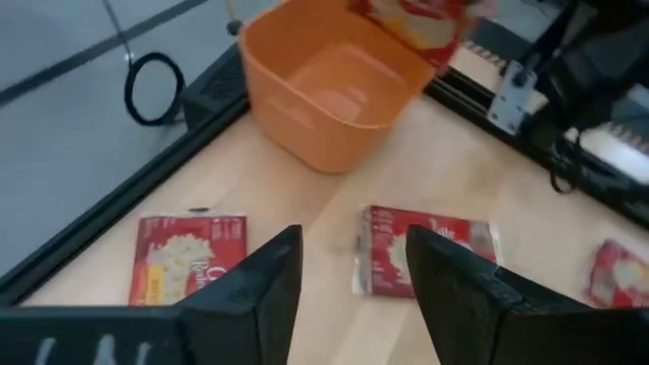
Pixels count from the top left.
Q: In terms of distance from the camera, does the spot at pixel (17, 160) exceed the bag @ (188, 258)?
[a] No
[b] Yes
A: b
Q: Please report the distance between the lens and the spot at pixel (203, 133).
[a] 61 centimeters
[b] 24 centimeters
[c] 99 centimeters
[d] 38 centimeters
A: d
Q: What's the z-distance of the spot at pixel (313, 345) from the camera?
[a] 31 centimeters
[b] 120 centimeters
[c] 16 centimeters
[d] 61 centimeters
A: a
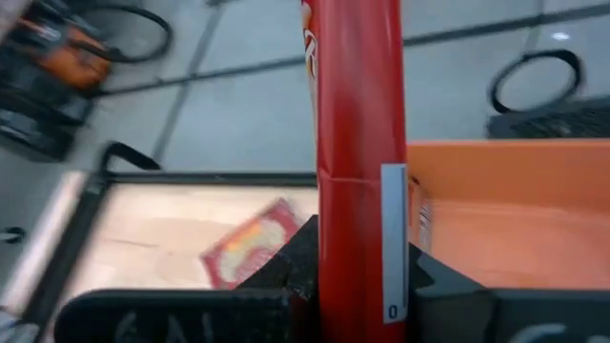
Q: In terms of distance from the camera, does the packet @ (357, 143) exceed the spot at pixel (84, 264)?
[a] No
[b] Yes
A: a
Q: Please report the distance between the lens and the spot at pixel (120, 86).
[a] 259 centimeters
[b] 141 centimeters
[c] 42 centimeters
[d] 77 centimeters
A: a
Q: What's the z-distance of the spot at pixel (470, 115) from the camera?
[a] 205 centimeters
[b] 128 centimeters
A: b
